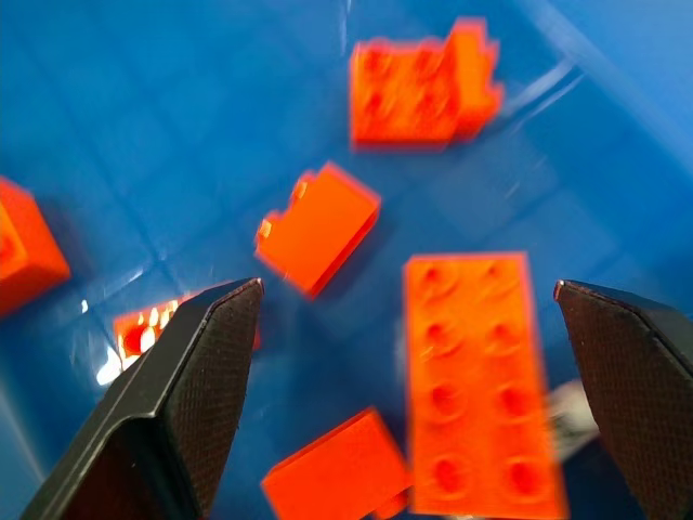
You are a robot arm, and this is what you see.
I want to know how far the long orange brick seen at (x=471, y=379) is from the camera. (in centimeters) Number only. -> 9.8
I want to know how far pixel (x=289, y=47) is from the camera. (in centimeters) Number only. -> 15.1
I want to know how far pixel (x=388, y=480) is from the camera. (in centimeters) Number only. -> 9.5
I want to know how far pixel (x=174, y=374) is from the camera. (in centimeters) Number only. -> 6.2
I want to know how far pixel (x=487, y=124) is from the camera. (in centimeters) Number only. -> 13.9
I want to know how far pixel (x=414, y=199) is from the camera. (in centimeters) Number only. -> 13.2
